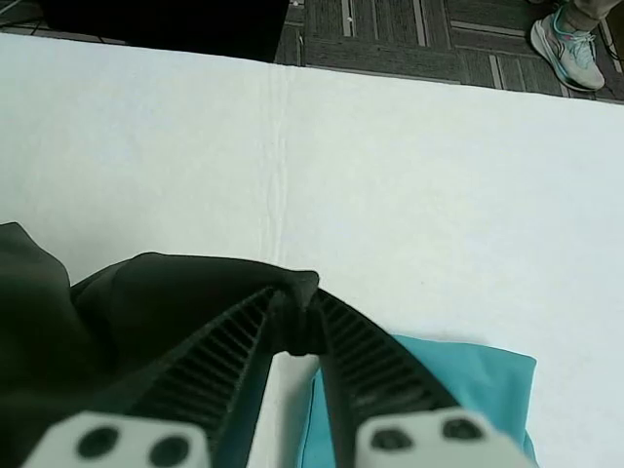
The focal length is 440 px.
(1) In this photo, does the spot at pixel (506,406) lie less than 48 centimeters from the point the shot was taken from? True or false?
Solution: True.
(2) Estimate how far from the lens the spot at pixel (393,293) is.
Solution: Around 31.0 centimeters.
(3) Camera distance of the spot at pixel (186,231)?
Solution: Around 29.6 centimeters.
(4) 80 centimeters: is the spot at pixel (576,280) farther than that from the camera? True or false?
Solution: False.
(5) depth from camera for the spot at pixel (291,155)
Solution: Around 33.1 centimeters.
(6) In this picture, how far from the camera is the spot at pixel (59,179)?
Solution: Around 29.2 centimeters.
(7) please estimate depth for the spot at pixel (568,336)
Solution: Around 32.4 centimeters.
